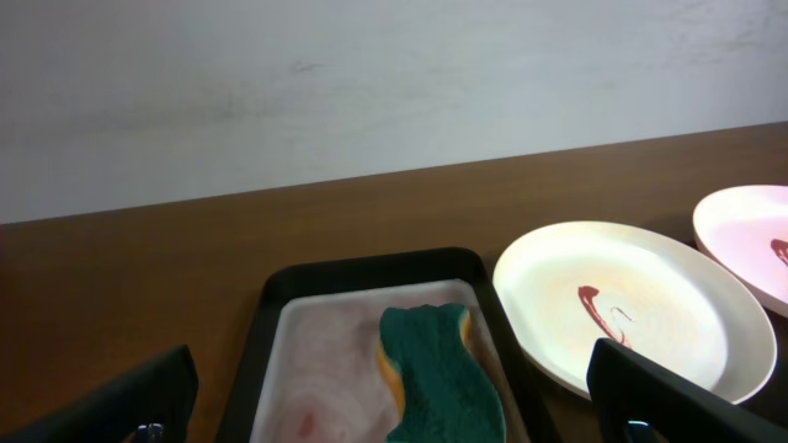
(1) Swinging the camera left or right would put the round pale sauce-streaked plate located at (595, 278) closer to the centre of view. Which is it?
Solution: Right
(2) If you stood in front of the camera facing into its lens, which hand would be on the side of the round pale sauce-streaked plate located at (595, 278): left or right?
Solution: Left
